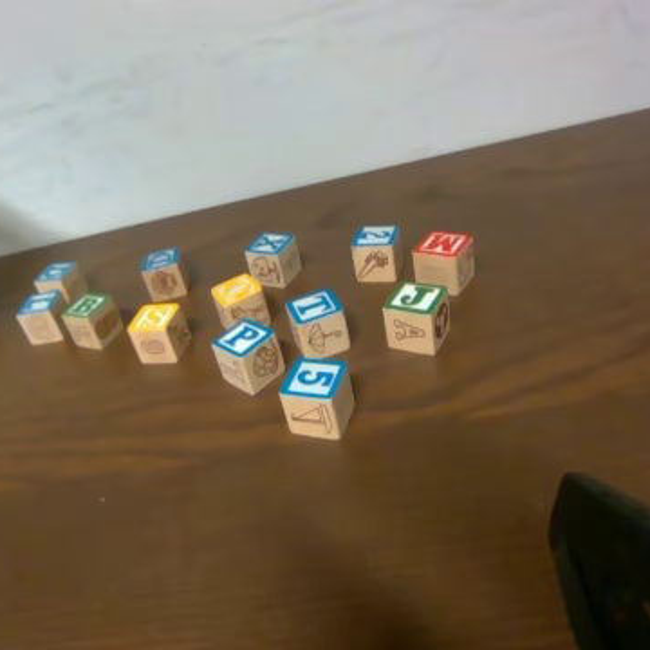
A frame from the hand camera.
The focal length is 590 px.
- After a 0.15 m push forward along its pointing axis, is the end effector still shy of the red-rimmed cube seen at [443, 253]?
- yes
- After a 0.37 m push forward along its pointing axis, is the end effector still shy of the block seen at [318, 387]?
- no
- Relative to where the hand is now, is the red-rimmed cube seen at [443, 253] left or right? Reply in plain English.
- Looks like right.
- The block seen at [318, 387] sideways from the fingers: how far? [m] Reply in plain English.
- My estimate is 0.038 m right.
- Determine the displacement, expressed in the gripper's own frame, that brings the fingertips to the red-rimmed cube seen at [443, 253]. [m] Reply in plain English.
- Move the gripper 0.126 m right, 0.045 m down and 0.290 m forward.
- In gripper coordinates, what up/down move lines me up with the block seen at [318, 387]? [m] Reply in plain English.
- The gripper's vertical error to the block seen at [318, 387], expressed in its own frame, is 0.086 m down.
